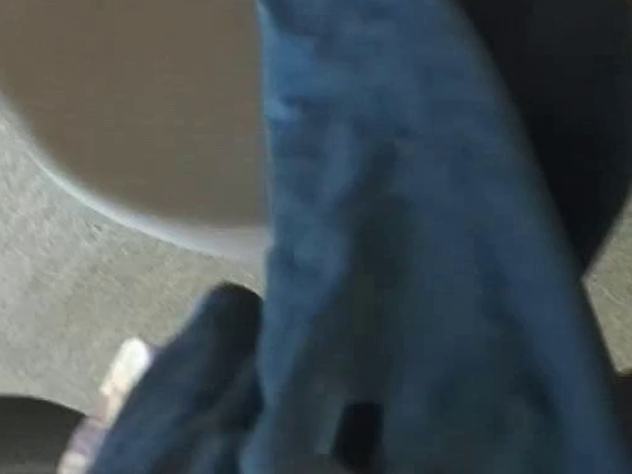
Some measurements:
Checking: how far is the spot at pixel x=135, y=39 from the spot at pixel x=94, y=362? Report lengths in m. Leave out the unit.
1.27
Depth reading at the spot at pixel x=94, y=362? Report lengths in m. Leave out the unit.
1.70
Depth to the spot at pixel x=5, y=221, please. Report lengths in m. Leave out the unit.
1.59
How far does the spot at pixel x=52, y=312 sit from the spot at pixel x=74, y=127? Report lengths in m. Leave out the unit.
1.18
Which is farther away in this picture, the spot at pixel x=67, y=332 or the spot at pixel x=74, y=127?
spot at pixel x=67, y=332
